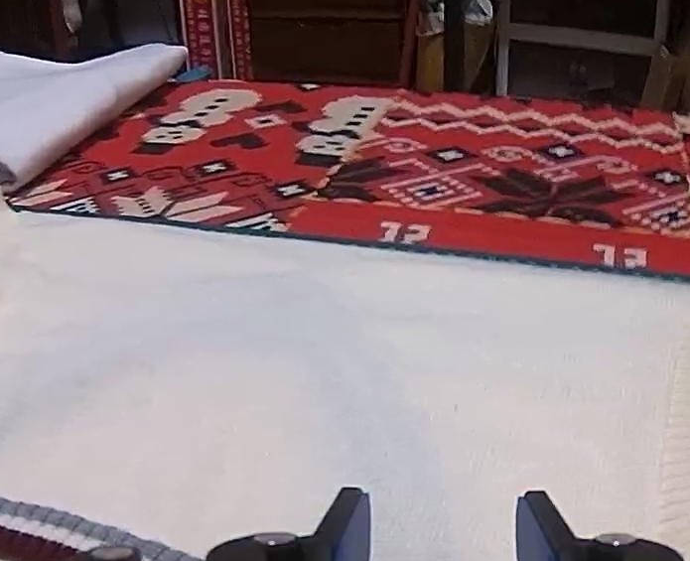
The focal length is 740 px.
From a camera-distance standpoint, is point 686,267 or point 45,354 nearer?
point 45,354

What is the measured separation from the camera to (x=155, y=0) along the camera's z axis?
2.425 m

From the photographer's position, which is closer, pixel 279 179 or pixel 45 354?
pixel 45 354

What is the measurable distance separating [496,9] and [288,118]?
1.453 meters

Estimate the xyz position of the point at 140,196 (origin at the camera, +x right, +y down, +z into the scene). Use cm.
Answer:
(-13.1, -5.4, 45.7)

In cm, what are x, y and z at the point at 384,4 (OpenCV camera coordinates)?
(8.6, -69.6, 177.1)

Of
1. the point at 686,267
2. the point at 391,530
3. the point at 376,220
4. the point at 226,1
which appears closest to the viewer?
the point at 391,530

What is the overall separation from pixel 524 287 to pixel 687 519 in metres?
0.132

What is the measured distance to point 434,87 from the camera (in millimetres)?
1793

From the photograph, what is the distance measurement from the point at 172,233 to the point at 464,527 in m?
0.226

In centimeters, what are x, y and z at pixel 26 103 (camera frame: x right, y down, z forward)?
(-25.3, -14.0, 53.3)

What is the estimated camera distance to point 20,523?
0.215 meters

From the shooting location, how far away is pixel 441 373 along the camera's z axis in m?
0.261

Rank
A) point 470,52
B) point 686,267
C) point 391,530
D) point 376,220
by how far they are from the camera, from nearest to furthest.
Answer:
1. point 391,530
2. point 686,267
3. point 376,220
4. point 470,52

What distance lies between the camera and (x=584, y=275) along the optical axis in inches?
11.99

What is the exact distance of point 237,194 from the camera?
0.448 m

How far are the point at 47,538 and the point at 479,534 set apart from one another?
5.24 inches

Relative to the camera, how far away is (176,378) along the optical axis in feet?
0.898

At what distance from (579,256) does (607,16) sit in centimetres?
168.1

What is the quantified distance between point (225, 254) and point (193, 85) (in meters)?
0.358

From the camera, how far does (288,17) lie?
1920mm

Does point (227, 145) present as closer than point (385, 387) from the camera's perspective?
No

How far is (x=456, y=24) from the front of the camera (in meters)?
1.653
